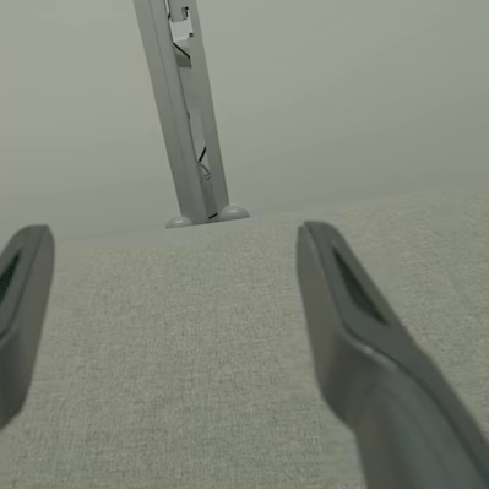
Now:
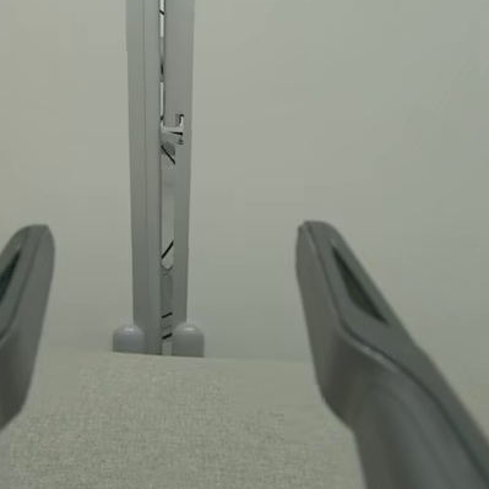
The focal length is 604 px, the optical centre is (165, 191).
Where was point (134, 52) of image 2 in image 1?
out of view
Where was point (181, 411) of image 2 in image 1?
[228, 254]
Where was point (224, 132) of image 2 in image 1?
[231, 17]
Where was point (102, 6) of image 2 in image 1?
out of view
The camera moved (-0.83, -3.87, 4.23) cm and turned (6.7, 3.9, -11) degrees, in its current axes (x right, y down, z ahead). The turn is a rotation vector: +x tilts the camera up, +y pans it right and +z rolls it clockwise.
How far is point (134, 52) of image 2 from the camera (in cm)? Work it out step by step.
Same point in image 1: out of view, so can't triangulate
Estimated depth ≈ 65.6 cm
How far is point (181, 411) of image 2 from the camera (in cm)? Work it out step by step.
Same point in image 1: (228, 254)
Lens distortion: small
With the camera's turn undone = (228, 254) rotated by (-6.7, -3.9, 11) degrees = (168, 333)
Parallax in y = 333 - 411 = -78 px
Pixels from centre = 333 - 191 = 142 px
Depth = (focal length × move down - pixels from centre × move ahead) / parallax = (604 × (-3.87) - 142 × 4.23) / (-78) = (-2337.48 - 600.66) / (-78) = -2938.14 / (-78) = 37.7 cm
